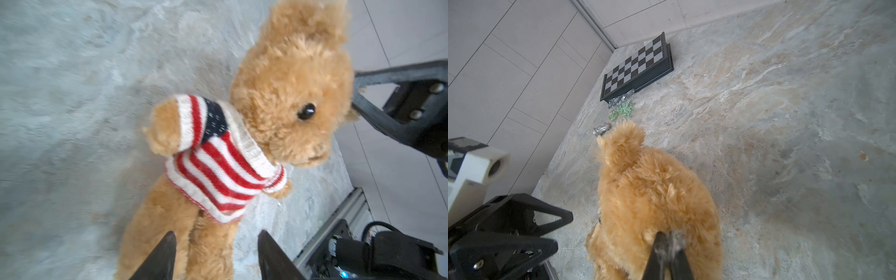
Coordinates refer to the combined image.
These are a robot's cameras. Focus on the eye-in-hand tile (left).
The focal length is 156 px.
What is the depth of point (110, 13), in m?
0.226
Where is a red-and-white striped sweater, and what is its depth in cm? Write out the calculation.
Location: (218, 174)
Edge pixels: (175, 186), (244, 128)
Size in pixels = √((244 - 175)² + (186 - 128)²) = 90 px
Physical size ≈ 7.8 cm
Depth = focal length · physical size / size in pixels = 156 · 7.8 / 90 = 13.5 cm
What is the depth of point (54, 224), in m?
0.150
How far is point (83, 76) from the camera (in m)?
0.190
